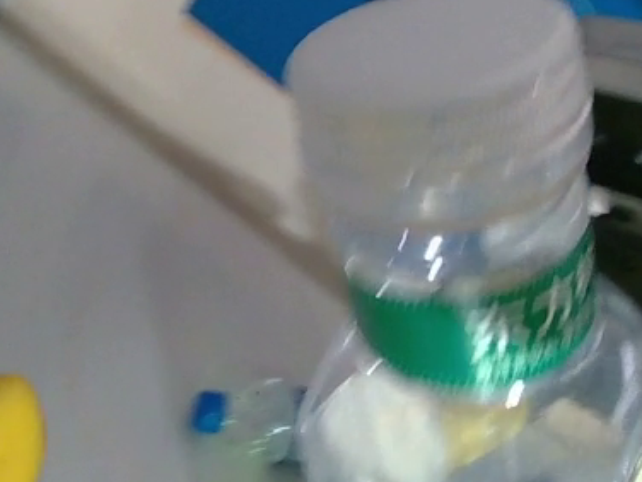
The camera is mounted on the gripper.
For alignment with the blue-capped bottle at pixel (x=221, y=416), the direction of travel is left.
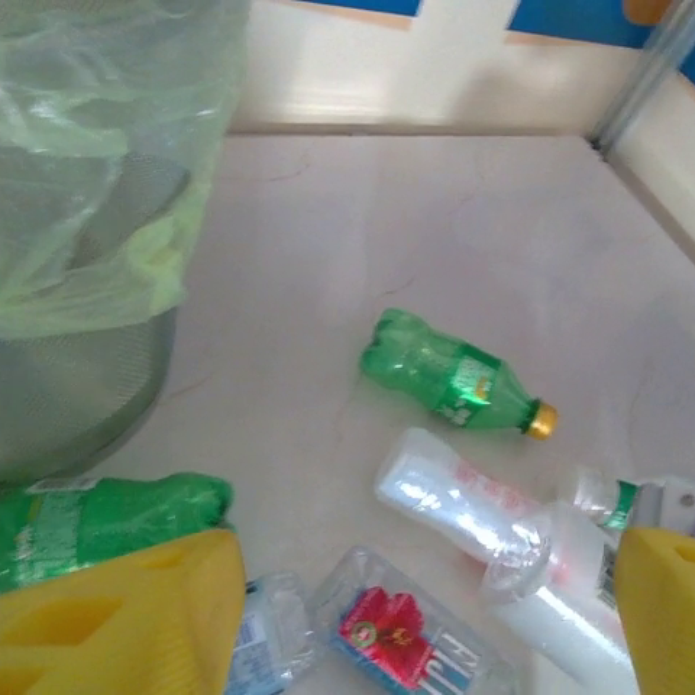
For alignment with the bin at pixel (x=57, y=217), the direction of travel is left.
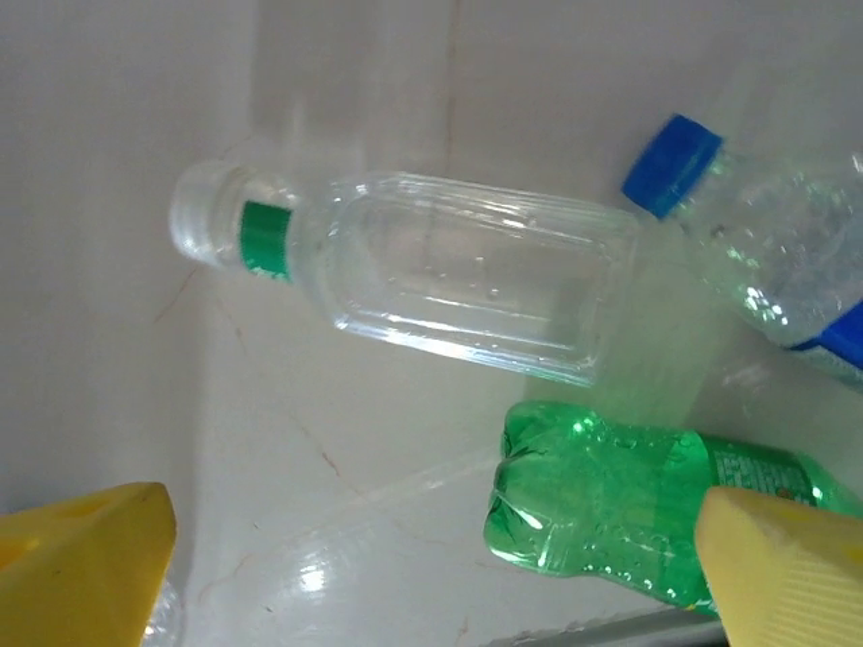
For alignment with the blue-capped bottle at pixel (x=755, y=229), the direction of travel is right.
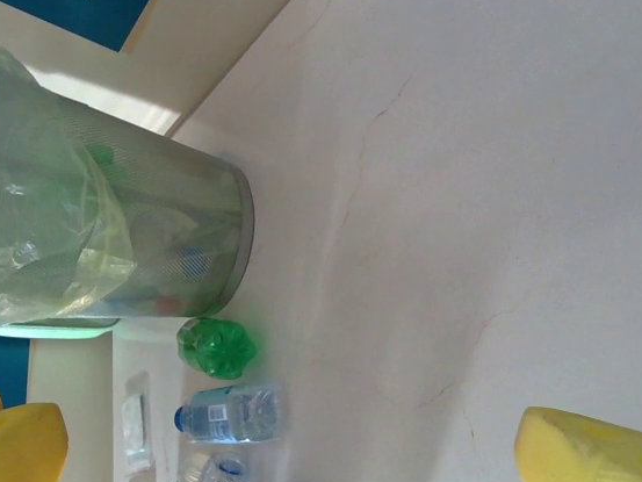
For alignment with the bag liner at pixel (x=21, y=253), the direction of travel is left.
